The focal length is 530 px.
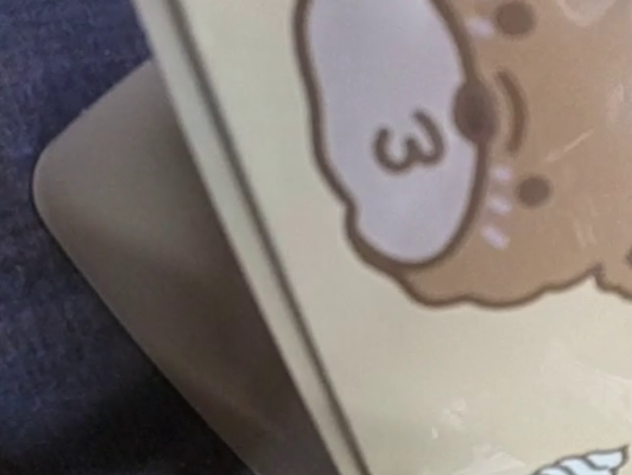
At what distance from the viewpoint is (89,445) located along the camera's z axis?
8.6 centimetres

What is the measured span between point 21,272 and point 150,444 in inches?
1.64

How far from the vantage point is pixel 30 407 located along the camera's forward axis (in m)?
0.08

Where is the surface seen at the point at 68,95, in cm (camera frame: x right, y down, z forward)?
(-4.9, -2.8, 9.5)

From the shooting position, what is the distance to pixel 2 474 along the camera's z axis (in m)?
0.07

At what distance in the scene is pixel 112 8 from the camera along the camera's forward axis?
10.5cm

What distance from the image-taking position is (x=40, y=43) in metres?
0.09

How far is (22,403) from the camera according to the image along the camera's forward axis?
0.08m

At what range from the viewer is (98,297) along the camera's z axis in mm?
94

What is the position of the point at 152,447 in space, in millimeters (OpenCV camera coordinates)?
(-33, 41, 96)

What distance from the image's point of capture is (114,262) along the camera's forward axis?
0.279 feet

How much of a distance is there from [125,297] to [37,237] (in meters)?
0.02

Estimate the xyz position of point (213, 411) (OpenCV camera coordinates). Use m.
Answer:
(-0.020, 0.034, 0.099)

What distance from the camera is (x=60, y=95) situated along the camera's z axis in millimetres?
94
